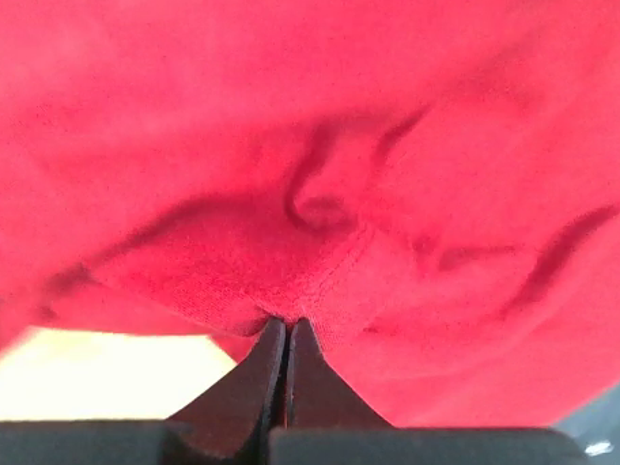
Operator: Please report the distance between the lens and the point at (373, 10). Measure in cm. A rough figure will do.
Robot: It's 19cm away.
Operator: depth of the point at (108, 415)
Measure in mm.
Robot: I'd say 218mm.
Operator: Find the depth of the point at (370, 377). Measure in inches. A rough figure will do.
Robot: Its depth is about 9in.
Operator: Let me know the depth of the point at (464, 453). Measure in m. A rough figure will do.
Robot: Looks like 0.03m.
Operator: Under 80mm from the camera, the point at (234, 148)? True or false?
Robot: False
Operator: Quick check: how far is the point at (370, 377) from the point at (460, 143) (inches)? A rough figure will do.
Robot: About 4in, straight-line.
